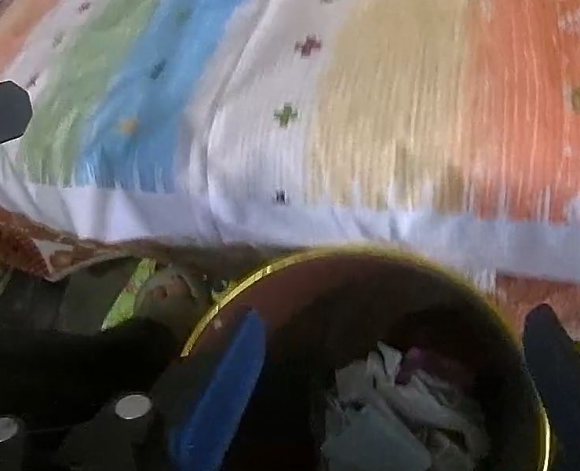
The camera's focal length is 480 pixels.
[request] Tell me the distance from the viewpoint to the point at (90,191).
A) 1186 mm
B) 2084 mm
C) 675 mm
D) 384 mm
[reply] D
[request] If you measured straight from the point at (415,173) to the point at (201,34) with a ruler, what would you get?
A) 232 mm
B) 407 mm
[reply] A
[request] At what distance from the camera does the point at (308,320) appear?
A) 627 mm
B) 968 mm
C) 1496 mm
D) 405 mm
[reply] D
[request] In this picture, how far from the camera is the point at (236,57)?
A) 983 mm
B) 493 mm
C) 349 mm
D) 696 mm
[reply] C
[request] Work out which of the point at (415,173) and the point at (201,34) is closer to the camera.
A) the point at (201,34)
B) the point at (415,173)
[reply] B
[request] is the point at (331,284) further away than 230 mm from cam
A) No
B) Yes
[reply] B
[request] What's the depth to the point at (457,1)?
A) 301 mm
B) 102 mm
C) 59 mm
D) 175 mm
[reply] A
[request] What is the distance between the point at (236,57) and the point at (331,284), measured point to point?
A) 280 mm
B) 185 mm
[reply] B
